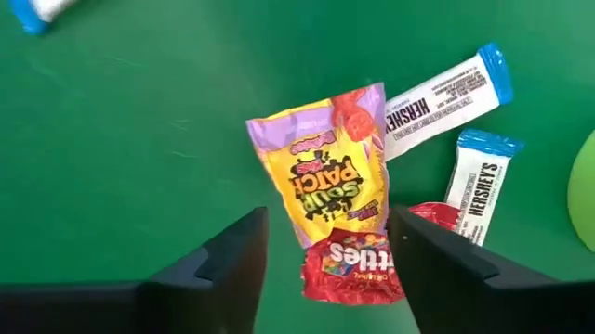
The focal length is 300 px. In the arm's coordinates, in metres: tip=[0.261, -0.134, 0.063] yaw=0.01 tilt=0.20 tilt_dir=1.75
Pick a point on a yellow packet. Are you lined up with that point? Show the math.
Yellow packet: pixel (325, 167)
Spot straight below the gripper: (326, 187)
Offset right in the picture ≈ 0.000 m
Offset up in the picture ≈ 0.011 m
Picture right, in the arm's axes = (cos(yaw), sin(yaw)) = (cos(0.01), sin(0.01)) = (1.000, 0.010)
Picture up, in the arm's axes = (-sin(yaw), cos(yaw)) = (-0.010, 1.000)
Move = offset right × picture right + offset up × picture up = 0.000 × (1.000, 0.010) + 0.011 × (-0.010, 1.000) = (0.000, 0.011) m
Goal = tip + move = (0.261, -0.134) + (0.000, 0.011) = (0.261, -0.123) m
Distance to move = √(0.000² + 0.011²) = 0.011 m
Lined up (within 0.02 m)? 0.011 < 0.02, so yes
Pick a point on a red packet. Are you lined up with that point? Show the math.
Red packet: pixel (353, 264)
Spot straight below the gripper: (326, 187)
Offset right in the picture ≈ 0.017 m
Offset up in the picture ≈ -0.050 m
Picture right, in the arm's axes = (cos(yaw), sin(yaw)) = (cos(0.01), sin(0.01)) = (1.000, 0.010)
Picture up, in the arm's axes = (-sin(yaw), cos(yaw)) = (-0.010, 1.000)
Move = offset right × picture right + offset up × picture up = 0.017 × (1.000, 0.010) + (-0.050) × (-0.010, 1.000) = (0.018, -0.050) m
Goal = tip + move = (0.261, -0.134) + (0.018, -0.050) = (0.279, -0.184) m
Distance to move = √(0.018² + (-0.050)²) = 0.053 m
Lined up (within 0.02 m)? 0.053 ≥ 0.02, so no
